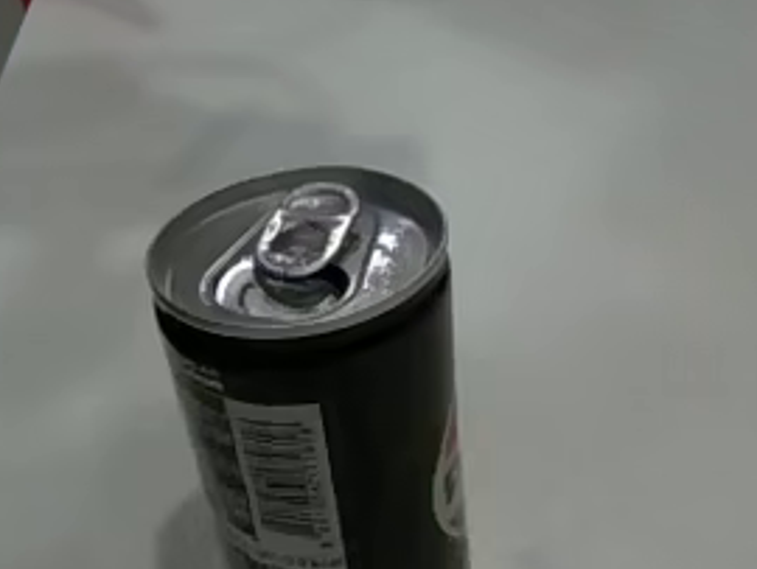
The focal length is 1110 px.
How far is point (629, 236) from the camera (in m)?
0.371
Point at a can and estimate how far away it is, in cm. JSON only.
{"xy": [309, 362], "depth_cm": 17.3}
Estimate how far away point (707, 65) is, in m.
0.477
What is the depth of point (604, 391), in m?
0.309
